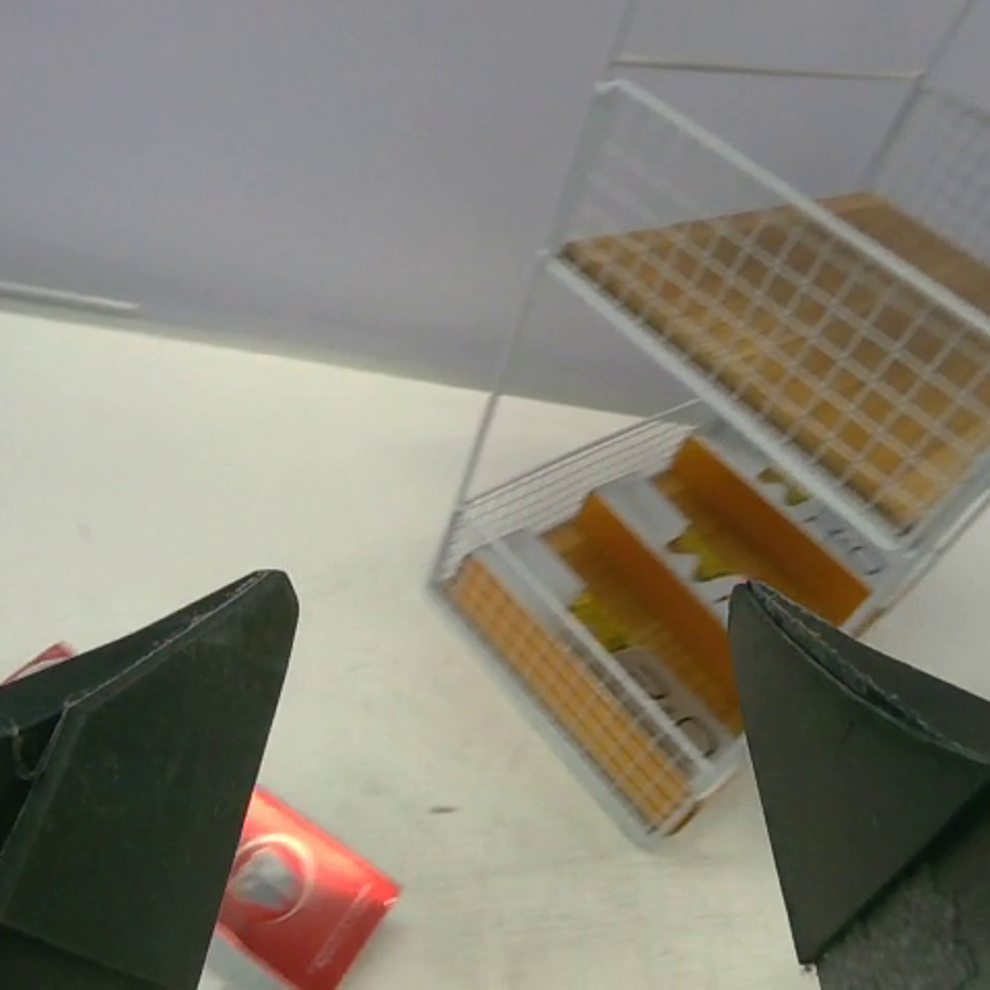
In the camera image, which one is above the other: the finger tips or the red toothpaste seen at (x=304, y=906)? The finger tips appear above the red toothpaste seen at (x=304, y=906) in the camera image.
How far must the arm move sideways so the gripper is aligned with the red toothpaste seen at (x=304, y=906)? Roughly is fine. 3 inches to the left or so.
